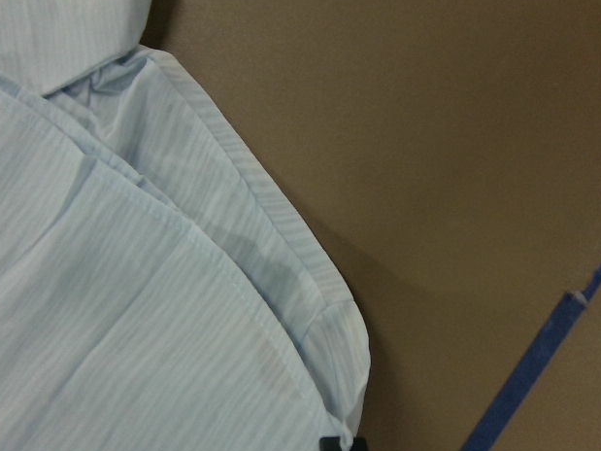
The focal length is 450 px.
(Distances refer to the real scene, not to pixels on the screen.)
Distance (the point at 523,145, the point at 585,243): 4.9 cm
